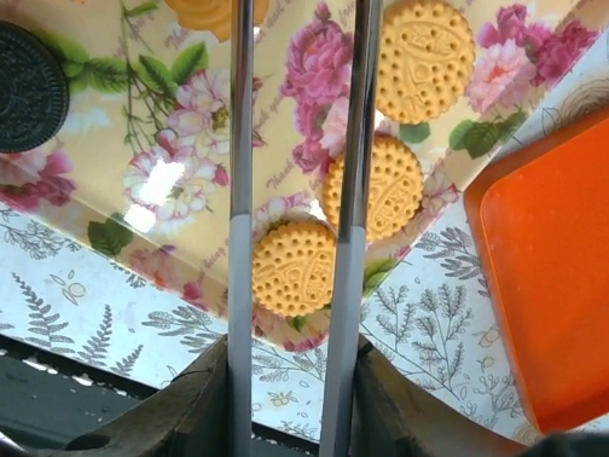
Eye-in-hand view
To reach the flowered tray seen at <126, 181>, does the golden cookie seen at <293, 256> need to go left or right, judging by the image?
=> left
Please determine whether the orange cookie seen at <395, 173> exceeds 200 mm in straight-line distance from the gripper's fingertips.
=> Nope.
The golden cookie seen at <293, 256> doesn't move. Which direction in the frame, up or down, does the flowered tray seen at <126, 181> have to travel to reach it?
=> down
